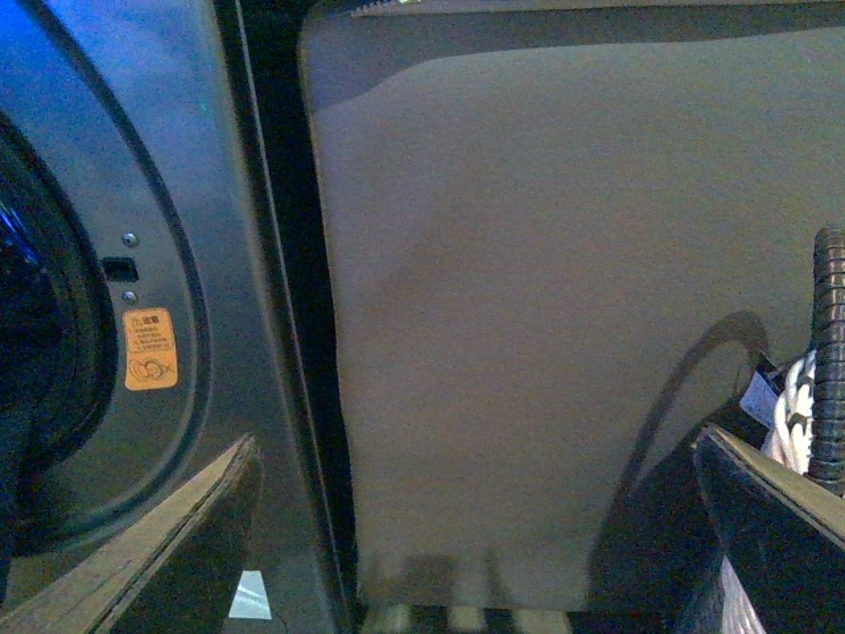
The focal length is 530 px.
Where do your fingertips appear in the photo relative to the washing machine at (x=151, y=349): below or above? below
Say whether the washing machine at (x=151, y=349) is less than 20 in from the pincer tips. yep
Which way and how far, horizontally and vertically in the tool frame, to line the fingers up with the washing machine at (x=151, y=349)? 7.1 in to the left, 4.3 in down
